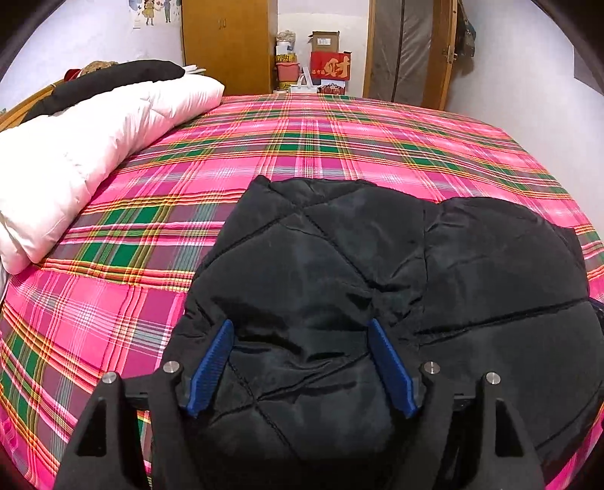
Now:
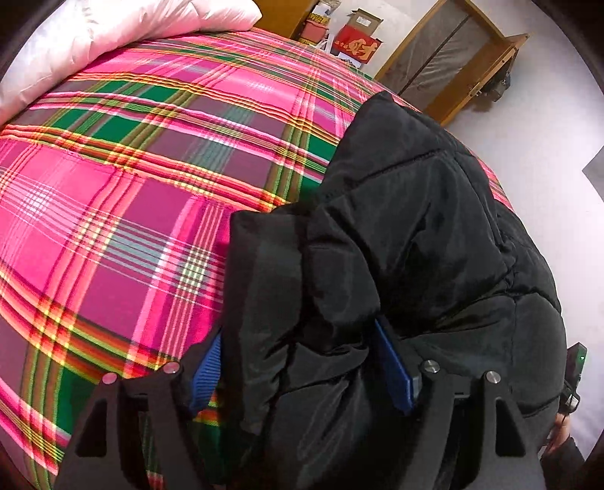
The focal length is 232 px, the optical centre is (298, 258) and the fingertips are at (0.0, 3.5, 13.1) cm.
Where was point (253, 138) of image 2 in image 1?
[215, 230]
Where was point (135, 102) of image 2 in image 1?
[132, 228]
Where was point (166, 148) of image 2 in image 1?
[157, 262]
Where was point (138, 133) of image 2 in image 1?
[138, 254]
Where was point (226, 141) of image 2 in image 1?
[196, 241]
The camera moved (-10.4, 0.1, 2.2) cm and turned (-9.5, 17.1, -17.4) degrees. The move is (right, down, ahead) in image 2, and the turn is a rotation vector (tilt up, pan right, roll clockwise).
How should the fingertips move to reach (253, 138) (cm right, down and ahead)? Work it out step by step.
Match in image 1: (215, 230)
Lens distortion: large, but it has little effect on this depth
Corrected for the turn = (215, 230) rotated by (9.5, -17.1, 17.4) degrees = (142, 140)
Parallax in x = 142 − 253 = -111 px
Pixels from centre = 142 − 298 = -156 px
Depth = (focal length × move right − pixels from centre × move ahead) ÷ parallax = (232 × (-10.4) − (-156) × 2.2) ÷ (-111) = (-2412.8 − (-343.2)) ÷ (-111) = -2069.6 ÷ (-111) = 18.6 cm
Right of the camera ≈ -4.0 cm
Down from the camera ≈ -10.8 cm
From the fingertips = (right, down, depth) − fingertips = (-4.0, -10.8, 18.6) − (0.0, 3.5, 13.1) = (-4.0, -14.3, 5.5) cm
If I closed now, would that point be between the fingertips? no
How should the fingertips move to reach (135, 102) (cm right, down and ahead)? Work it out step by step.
Match in image 1: (132, 228)
Lens distortion: large, but it has little effect on this depth
Corrected for the turn = (132, 228) rotated by (9.5, -17.1, 17.4) degrees = (10, 87)
Parallax in x = 10 − 135 = -125 px
Pixels from centre = 10 − 298 = -288 px
Depth = (focal length × move right − pixels from centre × move ahead) ÷ parallax = (232 × (-10.4) − (-288) × 2.2) ÷ (-125) = (-2412.8 − (-633.6)) ÷ (-125) = -1779.2 ÷ (-125) = 14.2 cm
Right of the camera ≈ -15.6 cm
Down from the camera ≈ -14.9 cm
From the fingertips = (right, down, depth) − fingertips = (-15.6, -14.9, 14.2) − (0.0, 3.5, 13.1) = (-15.6, -18.4, 1.1) cm
If I closed now, would that point be between the fingertips? no
